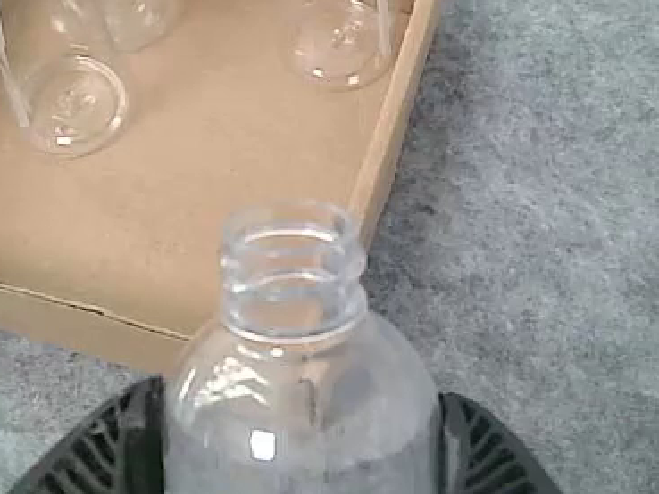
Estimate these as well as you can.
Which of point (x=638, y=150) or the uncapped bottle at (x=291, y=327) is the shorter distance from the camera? The uncapped bottle at (x=291, y=327) is nearer.
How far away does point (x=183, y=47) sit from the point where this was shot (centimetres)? Approximately 30.3 centimetres.
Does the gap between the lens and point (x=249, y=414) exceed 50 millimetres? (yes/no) yes
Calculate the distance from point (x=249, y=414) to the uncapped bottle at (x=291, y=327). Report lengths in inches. ~0.6 inches
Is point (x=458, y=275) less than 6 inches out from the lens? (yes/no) no
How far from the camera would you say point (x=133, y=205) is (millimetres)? Somewhere near 273 millimetres.
